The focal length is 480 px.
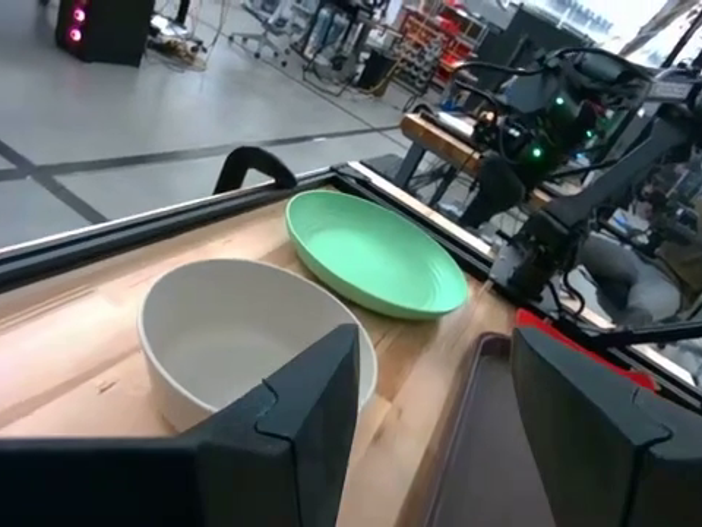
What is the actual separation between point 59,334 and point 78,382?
0.150ft

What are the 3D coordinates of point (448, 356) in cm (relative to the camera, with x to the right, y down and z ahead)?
(11.2, 10.6, 53.4)

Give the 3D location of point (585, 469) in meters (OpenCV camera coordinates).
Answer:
(0.036, 0.032, 0.069)

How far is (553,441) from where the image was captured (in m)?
0.080

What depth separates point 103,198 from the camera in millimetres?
2186

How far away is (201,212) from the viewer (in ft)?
1.758

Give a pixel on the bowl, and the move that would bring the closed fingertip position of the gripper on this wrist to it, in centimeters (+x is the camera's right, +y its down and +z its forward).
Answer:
(243, 337), offset (-11.1, 4.3, 30.5)

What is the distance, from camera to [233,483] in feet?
0.148

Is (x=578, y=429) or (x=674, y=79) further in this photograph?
(x=674, y=79)

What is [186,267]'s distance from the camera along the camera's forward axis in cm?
36.5

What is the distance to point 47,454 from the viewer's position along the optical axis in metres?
0.038

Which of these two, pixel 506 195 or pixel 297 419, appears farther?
pixel 506 195

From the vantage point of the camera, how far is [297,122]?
4.297 metres

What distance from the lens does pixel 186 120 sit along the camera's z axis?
10.878ft

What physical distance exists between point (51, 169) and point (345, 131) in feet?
9.633

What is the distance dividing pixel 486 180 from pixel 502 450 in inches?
11.70

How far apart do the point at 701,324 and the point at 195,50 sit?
15.368 feet

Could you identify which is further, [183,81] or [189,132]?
[183,81]
